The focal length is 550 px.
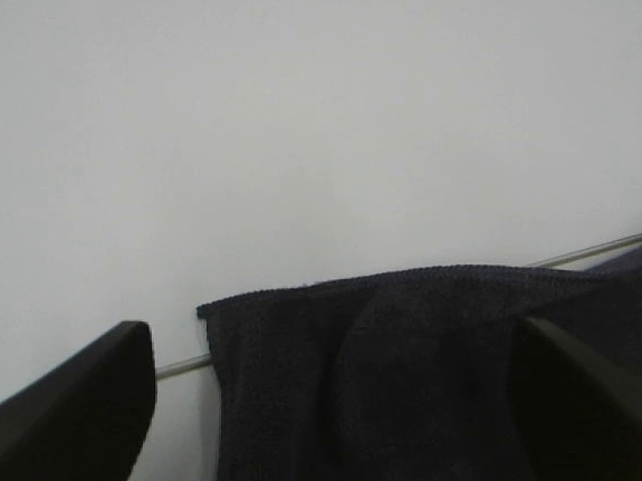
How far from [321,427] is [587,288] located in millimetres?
116

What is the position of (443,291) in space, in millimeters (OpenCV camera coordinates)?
(48, 20, 214)

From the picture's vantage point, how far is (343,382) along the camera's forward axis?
19.7 centimetres

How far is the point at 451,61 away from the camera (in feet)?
1.000

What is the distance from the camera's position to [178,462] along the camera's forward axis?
0.601ft

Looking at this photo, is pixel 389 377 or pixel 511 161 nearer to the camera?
pixel 389 377

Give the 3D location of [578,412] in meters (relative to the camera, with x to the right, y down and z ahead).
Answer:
(0.043, 0.029, 0.094)

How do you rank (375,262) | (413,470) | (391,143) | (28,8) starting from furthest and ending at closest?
1. (28,8)
2. (391,143)
3. (375,262)
4. (413,470)

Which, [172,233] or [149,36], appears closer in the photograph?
[172,233]

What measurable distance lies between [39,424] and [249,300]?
137 millimetres

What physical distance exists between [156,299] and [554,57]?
0.252 metres

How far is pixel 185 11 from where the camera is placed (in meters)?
0.325

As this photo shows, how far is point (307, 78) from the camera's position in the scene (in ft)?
0.964

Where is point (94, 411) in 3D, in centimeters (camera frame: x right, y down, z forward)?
(-3.8, 2.8, 9.4)

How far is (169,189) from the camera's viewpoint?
24.7 cm

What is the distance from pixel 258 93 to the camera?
11.25 inches

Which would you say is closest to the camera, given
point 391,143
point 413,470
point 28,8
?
point 413,470

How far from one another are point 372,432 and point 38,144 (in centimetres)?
19.8

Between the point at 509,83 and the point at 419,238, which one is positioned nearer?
the point at 419,238

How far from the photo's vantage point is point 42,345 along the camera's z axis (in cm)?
20.4

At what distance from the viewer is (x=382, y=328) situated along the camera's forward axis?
0.209 meters
